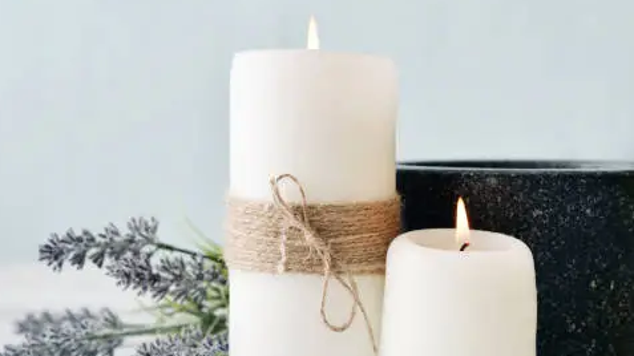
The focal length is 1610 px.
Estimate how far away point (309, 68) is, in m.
0.653
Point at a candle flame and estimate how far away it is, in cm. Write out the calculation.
Position in the image: (461, 225)
Endpoints: (460, 198), (463, 245)
Apparent size = sqrt((463 - 460)**2 + (245 - 198)**2) = 47 px
True size ~ 1.9 cm
Distance from the camera = focal length * true size / apparent size = 1610 * 1.9 / 47 = 65.1 cm
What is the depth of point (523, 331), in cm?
63.3
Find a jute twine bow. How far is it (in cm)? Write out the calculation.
Position in the image: (318, 251)
Endpoints: (273, 176), (375, 351)
Apparent size = sqrt((375 - 273)**2 + (351 - 176)**2) = 203 px
True size ~ 8.3 cm
Distance from the camera = focal length * true size / apparent size = 1610 * 8.3 / 203 = 65.8 cm
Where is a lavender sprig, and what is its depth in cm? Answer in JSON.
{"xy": [106, 332], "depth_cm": 76.7}
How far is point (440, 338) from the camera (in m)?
0.629
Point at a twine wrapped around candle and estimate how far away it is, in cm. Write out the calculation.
Position in the image: (315, 242)
Endpoints: (227, 225), (384, 253)
Apparent size = sqrt((384 - 227)**2 + (253 - 225)**2) = 159 px
True size ~ 6.6 cm
Distance from the camera = focal length * true size / apparent size = 1610 * 6.6 / 159 = 66.8 cm
